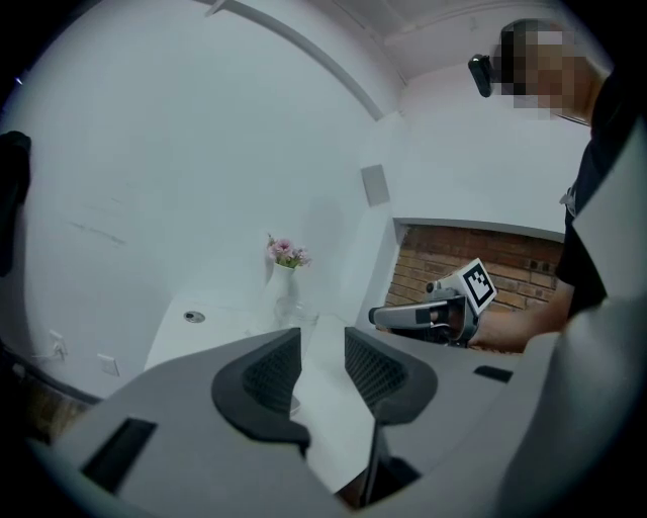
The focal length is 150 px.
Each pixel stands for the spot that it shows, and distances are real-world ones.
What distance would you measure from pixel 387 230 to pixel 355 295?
0.396 metres

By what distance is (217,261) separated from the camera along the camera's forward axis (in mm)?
465

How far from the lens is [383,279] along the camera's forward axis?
838mm

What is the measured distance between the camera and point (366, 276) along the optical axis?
776 millimetres

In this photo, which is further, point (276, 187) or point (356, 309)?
point (356, 309)

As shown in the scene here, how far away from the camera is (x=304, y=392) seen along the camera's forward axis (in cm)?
27.6

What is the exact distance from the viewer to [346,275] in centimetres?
84.3

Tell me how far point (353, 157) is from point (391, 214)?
1.264 feet

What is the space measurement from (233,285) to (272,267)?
0.541 ft

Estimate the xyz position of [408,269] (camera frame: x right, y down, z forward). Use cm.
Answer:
(48.4, 6.7, 80.3)

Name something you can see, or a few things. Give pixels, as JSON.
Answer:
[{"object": "faintly visible cup", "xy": [294, 316]}]

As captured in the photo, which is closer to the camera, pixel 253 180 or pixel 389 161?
pixel 253 180

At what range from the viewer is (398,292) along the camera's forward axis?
80.9 centimetres

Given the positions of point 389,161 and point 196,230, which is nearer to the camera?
point 196,230

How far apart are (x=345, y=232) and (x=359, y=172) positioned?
0.359 metres

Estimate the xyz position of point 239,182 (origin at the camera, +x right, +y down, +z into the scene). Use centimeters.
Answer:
(-29.4, -26.1, 45.9)

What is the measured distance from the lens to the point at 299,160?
1.887 feet

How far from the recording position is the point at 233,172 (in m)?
0.438
